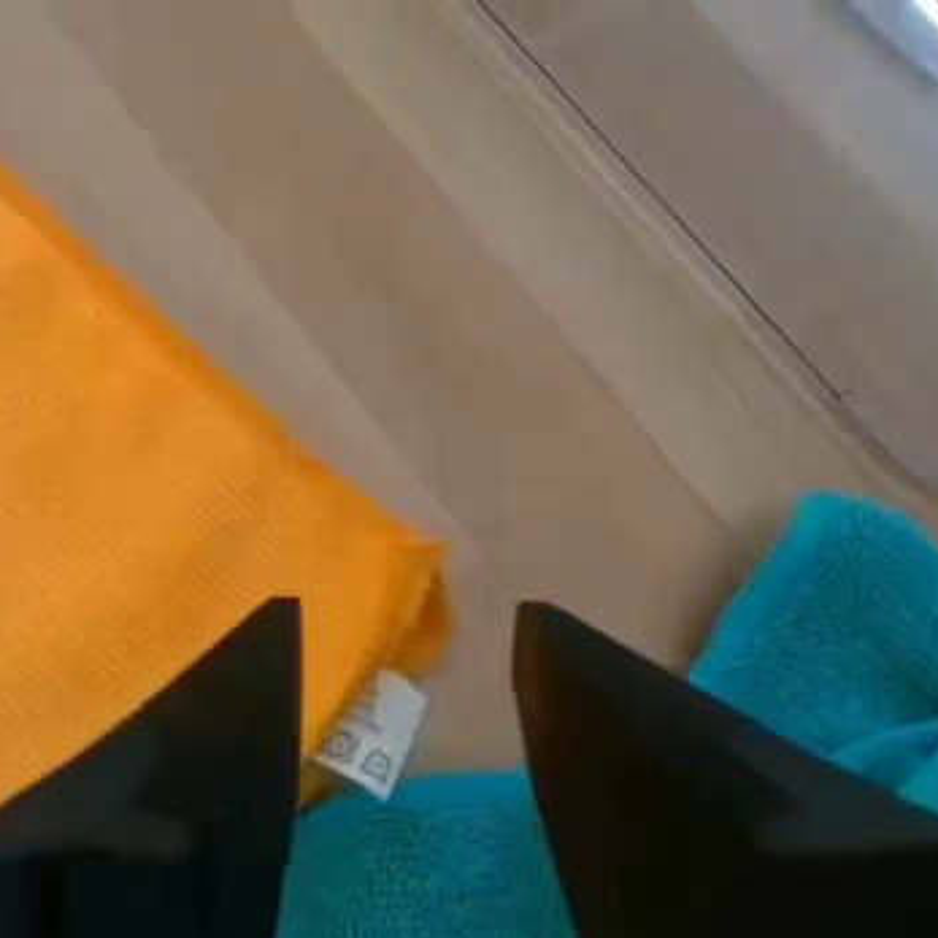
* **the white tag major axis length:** 2 cm.
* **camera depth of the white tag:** 17 cm.
